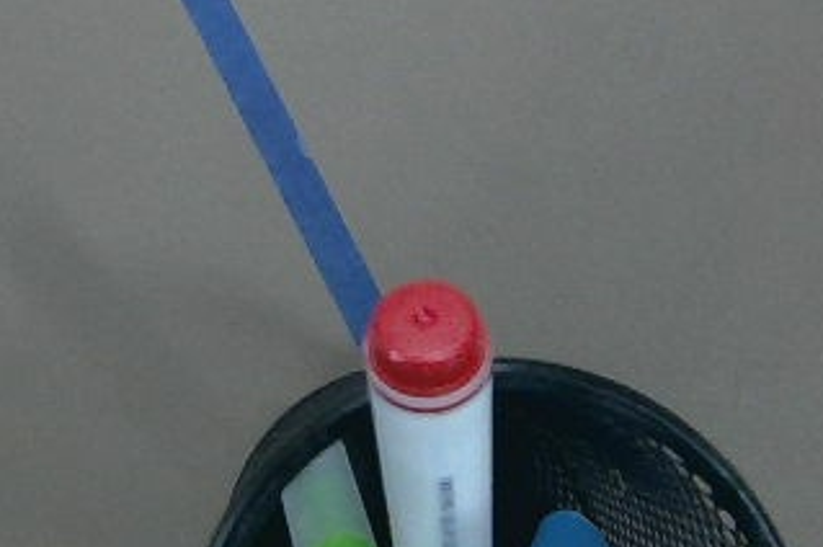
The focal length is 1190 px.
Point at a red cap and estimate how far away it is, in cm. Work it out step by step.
Position in the image: (424, 341)
Opposite edges: (429, 282), (429, 408)
Apparent span = 408 - 282 = 126 px
True span ≈ 1.5 cm
Depth = focal length × true span / apparent span = 1190 × 1.5 / 126 = 14.2 cm
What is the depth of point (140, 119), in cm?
27.0
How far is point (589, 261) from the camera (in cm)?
27.1
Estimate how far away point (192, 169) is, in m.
0.269
